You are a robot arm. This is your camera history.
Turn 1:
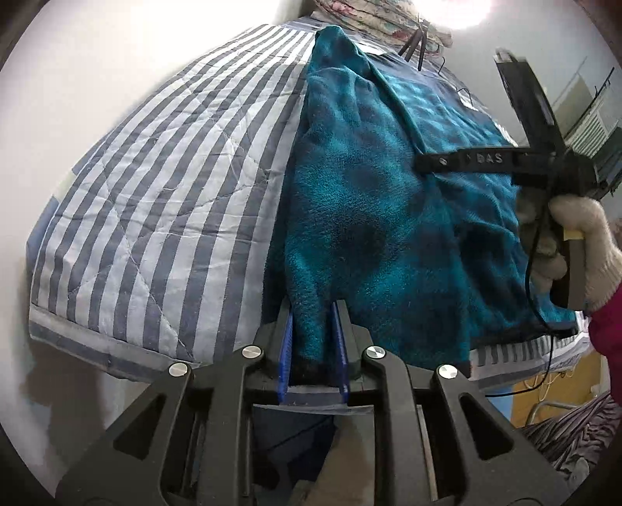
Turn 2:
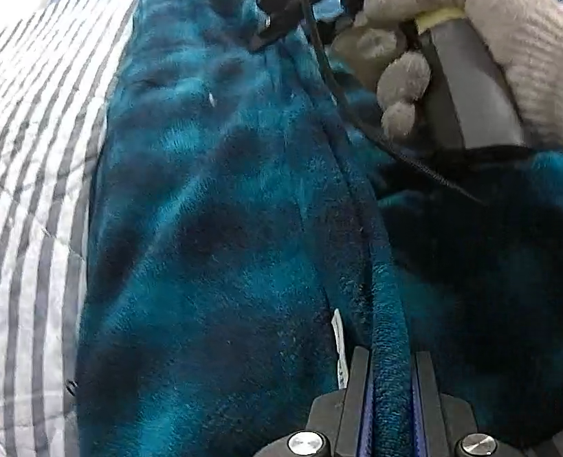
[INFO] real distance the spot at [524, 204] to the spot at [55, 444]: 25.0 cm.
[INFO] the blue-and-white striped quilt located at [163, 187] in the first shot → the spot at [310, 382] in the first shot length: 14.9 cm.
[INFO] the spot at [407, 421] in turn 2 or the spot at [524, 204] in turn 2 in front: The spot at [407, 421] in turn 2.
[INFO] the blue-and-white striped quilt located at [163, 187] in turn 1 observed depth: 13.5 cm.
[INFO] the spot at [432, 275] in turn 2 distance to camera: 16.7 cm.
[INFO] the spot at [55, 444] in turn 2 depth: 15.2 cm.
